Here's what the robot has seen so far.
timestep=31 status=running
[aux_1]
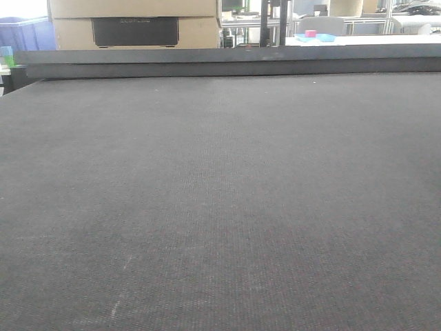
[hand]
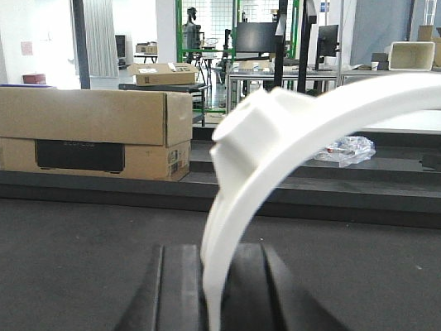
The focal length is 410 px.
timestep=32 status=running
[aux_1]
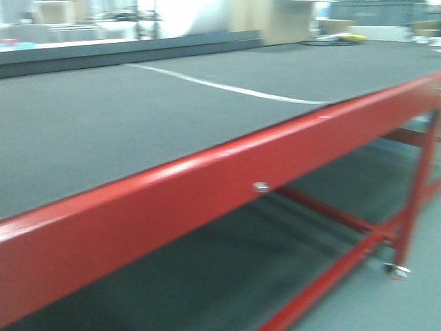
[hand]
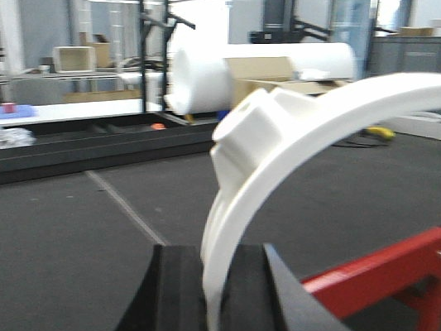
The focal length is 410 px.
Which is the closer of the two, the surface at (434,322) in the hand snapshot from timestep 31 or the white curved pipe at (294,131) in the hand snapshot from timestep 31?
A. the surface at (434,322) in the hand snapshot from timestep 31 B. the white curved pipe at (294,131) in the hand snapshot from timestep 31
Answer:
B.
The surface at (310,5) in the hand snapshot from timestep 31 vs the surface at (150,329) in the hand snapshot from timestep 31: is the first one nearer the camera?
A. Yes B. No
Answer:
B.
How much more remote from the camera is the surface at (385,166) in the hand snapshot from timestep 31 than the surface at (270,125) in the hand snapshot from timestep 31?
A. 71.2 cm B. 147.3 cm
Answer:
B.
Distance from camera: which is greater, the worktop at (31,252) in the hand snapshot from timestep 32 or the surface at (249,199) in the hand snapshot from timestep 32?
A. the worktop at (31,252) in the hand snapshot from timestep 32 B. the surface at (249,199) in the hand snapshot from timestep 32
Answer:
A.
